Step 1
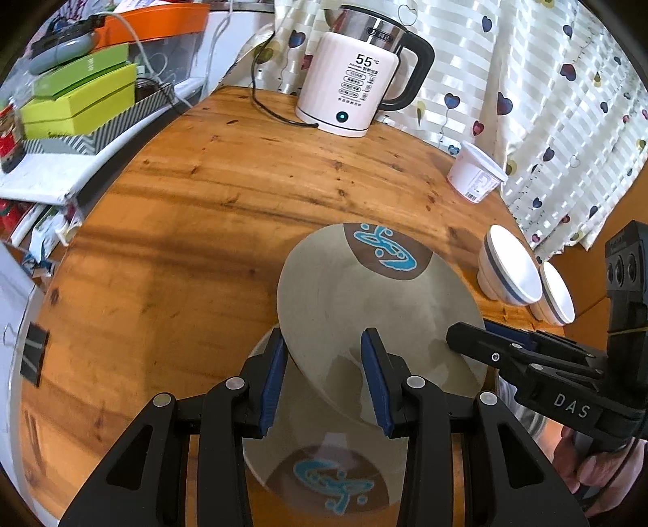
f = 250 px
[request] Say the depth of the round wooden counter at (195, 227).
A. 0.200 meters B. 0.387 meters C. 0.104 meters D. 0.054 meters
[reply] A
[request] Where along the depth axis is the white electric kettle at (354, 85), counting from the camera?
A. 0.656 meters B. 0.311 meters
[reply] B
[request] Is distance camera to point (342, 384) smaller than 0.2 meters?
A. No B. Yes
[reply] B
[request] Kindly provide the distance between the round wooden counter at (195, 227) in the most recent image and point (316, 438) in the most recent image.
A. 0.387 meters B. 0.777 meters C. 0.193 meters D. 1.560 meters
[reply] C
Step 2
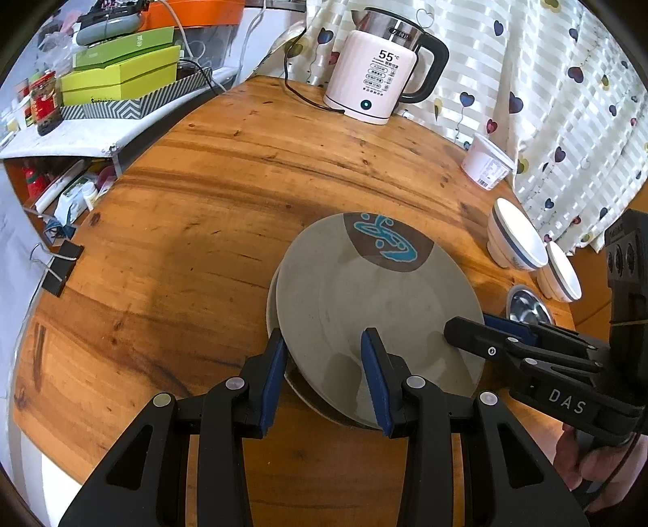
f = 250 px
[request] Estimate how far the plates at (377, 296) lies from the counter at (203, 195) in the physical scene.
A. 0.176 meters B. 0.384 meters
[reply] A
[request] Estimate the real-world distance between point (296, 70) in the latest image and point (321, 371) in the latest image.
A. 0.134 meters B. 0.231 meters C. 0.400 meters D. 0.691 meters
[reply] D
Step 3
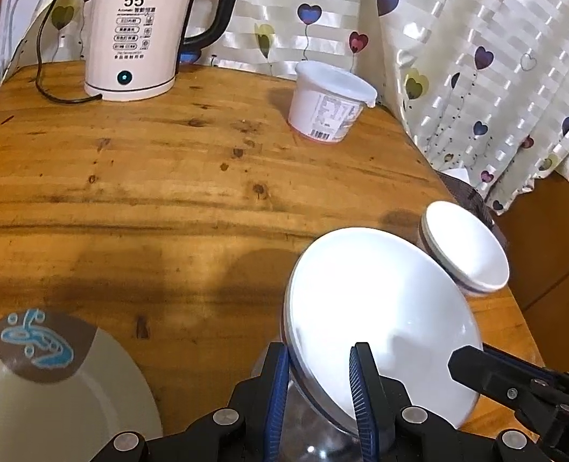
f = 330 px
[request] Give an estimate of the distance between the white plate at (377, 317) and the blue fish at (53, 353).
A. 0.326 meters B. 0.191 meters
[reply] B
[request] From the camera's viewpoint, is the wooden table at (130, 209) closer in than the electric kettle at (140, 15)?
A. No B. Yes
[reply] B
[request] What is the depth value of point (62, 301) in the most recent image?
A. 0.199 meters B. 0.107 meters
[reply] A
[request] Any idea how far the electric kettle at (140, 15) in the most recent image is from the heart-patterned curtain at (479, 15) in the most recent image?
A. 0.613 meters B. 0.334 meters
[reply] A
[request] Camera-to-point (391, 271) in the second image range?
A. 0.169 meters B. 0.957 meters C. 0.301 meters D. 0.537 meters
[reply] A
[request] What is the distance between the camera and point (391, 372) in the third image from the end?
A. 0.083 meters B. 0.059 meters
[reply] A
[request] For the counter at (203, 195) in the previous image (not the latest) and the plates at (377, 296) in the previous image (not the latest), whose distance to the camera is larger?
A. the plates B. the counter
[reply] B
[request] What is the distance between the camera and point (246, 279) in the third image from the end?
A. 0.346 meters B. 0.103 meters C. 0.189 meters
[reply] C
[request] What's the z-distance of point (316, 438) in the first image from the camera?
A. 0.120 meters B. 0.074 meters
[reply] A
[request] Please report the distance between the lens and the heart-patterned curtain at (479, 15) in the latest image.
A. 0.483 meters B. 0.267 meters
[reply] A
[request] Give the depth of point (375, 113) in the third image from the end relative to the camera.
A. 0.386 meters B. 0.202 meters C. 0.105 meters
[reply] A
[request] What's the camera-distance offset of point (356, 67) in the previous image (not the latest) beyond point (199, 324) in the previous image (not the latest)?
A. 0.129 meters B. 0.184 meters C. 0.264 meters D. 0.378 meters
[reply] B
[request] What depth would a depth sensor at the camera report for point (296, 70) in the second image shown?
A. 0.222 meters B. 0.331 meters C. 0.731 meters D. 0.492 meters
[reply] D
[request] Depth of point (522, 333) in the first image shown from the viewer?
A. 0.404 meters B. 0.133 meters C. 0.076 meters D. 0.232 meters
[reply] B
